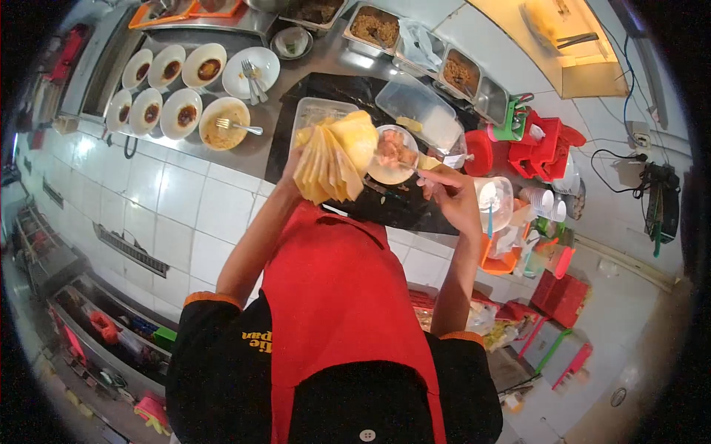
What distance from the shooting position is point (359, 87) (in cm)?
59.6

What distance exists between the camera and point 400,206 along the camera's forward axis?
0.722 m

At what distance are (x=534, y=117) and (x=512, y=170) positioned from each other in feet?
0.881

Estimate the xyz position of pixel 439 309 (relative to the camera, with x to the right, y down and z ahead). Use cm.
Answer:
(19.6, 19.1, 45.2)

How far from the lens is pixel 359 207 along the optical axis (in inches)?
27.62

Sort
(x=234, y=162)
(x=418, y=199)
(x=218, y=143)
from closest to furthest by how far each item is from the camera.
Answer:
(x=218, y=143), (x=234, y=162), (x=418, y=199)

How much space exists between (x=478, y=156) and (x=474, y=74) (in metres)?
0.305

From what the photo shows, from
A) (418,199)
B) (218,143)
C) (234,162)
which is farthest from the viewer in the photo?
(418,199)

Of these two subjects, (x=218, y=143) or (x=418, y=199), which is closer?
(x=218, y=143)

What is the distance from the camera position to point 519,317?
2.105 meters

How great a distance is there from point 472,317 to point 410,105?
71.54 inches

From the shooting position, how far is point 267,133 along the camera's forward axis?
23.51 inches

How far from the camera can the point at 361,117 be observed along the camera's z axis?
35.7 cm

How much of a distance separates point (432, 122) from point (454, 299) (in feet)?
1.708

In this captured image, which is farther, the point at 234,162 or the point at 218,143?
the point at 234,162

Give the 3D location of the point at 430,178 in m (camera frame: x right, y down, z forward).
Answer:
(0.139, -0.078, 0.380)

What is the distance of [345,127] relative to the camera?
35.6cm

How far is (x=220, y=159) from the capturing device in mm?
605

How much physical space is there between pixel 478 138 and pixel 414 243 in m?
1.035

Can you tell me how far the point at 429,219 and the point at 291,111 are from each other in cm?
57.2

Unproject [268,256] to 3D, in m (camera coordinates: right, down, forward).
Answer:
(-0.145, 0.058, 0.383)

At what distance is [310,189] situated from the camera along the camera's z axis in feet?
1.172
